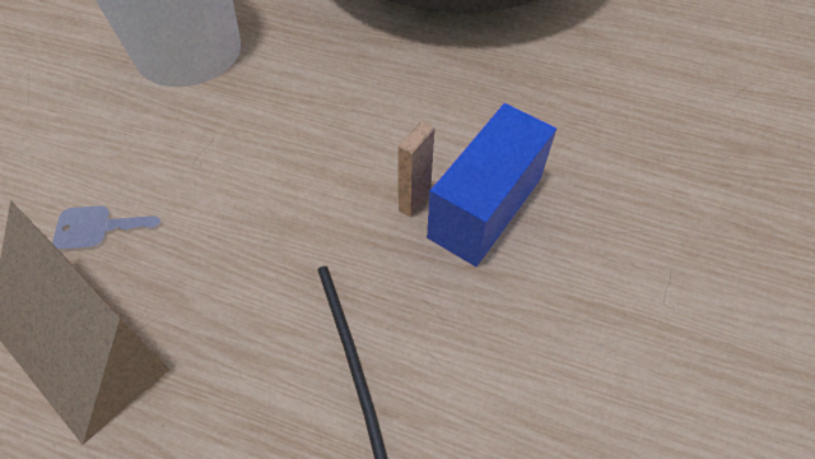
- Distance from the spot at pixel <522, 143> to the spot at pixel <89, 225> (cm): 22 centimetres
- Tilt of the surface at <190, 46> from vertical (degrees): 4°
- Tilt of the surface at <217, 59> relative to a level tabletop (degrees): 86°
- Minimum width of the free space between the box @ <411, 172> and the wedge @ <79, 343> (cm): 13 centimetres
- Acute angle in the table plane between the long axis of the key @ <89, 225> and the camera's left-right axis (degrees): 5°
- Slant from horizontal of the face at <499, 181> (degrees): 0°
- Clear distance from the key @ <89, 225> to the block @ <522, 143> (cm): 14 centimetres
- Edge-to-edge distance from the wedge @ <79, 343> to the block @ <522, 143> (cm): 14 centimetres
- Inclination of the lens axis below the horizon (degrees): 57°
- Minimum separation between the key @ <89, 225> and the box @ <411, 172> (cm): 12 centimetres
